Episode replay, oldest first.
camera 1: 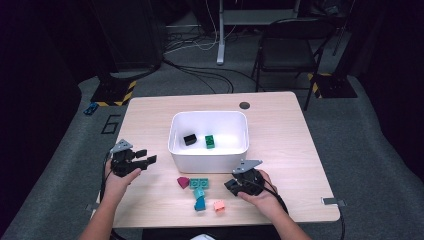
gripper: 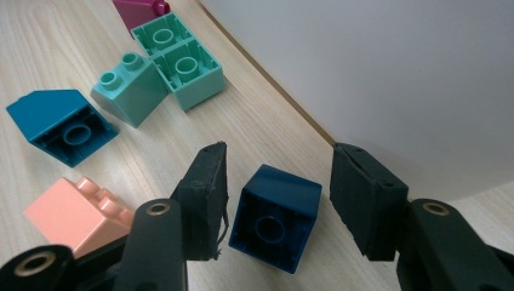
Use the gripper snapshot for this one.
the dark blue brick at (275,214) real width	1.2 inches
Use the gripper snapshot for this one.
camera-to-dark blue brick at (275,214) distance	4.5 inches
